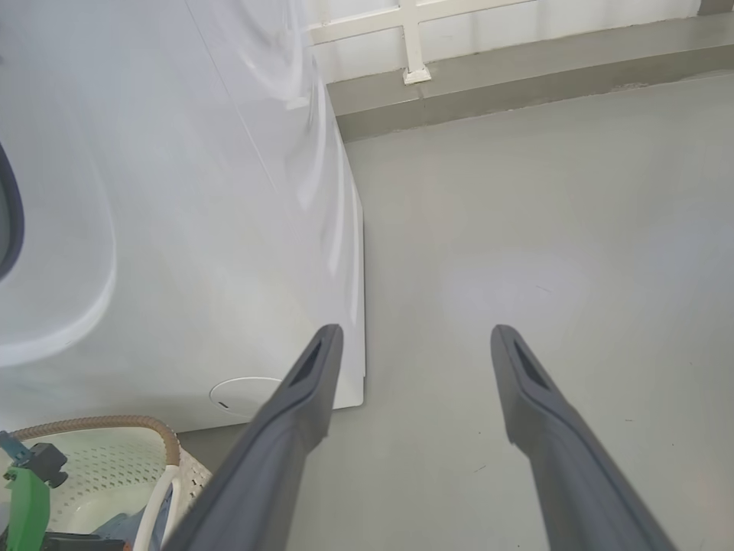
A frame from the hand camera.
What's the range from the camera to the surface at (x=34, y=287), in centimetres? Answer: Measured from the camera, the surface at (x=34, y=287) is 32.9 cm away.
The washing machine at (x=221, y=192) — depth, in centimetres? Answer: From the lens, the washing machine at (x=221, y=192) is about 23.9 cm away.
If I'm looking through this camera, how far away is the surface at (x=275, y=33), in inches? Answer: The surface at (x=275, y=33) appears at a camera distance of 13.8 in.
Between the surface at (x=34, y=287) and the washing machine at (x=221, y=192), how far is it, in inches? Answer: Straight-line distance, the washing machine at (x=221, y=192) to the surface at (x=34, y=287): 8.5 in.
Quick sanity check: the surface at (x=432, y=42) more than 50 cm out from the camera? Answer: Yes
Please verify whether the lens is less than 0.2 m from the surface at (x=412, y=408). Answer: No
